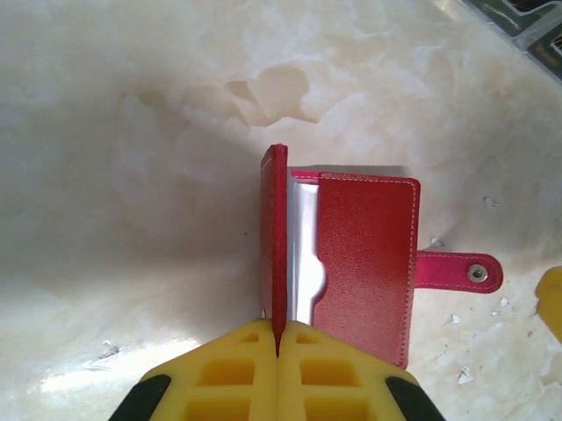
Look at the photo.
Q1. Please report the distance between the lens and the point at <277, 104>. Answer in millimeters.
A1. 157

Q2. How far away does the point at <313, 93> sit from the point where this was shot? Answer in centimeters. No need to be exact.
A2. 16

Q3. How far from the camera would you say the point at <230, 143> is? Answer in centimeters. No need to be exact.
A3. 15

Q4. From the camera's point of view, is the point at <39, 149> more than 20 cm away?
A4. no

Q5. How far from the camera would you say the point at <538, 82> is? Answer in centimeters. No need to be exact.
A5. 23

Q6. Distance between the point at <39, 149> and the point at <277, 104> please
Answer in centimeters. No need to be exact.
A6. 10

